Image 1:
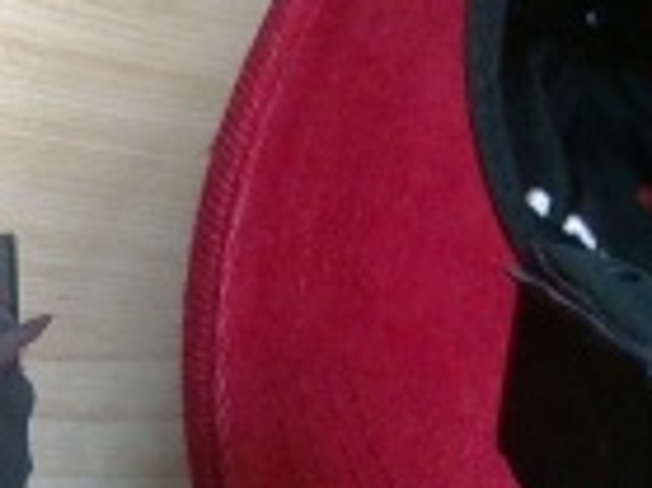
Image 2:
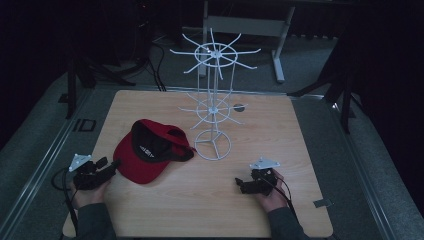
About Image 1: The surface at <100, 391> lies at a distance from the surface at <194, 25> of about 110 millimetres.
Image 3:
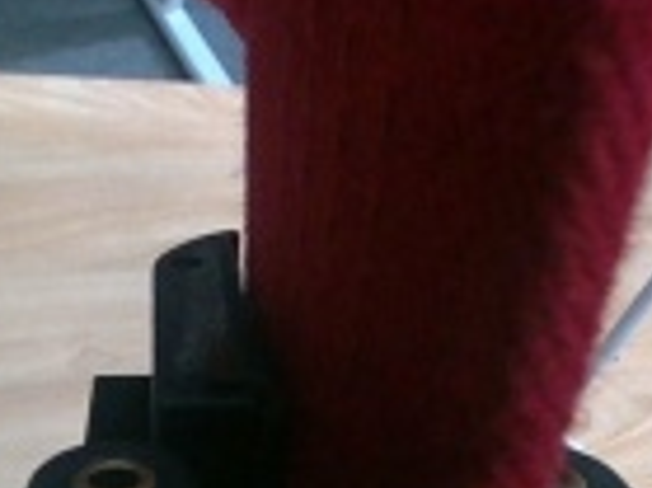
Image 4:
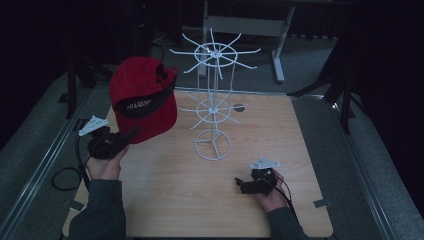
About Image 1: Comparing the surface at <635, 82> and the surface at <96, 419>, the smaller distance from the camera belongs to the surface at <96, 419>.
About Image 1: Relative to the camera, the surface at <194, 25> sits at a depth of 241 millimetres.
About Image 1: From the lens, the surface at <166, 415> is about 164 millimetres away.
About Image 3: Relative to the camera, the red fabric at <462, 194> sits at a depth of 60 millimetres.
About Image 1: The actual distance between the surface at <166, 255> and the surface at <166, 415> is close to 35 millimetres.
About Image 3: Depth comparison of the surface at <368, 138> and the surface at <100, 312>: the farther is the surface at <100, 312>.
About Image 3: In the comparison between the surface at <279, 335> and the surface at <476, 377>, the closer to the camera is the surface at <476, 377>.
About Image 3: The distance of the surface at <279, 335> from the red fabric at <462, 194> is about 28 millimetres.
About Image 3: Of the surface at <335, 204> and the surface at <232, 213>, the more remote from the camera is the surface at <232, 213>.
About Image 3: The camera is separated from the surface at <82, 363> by 366 millimetres.
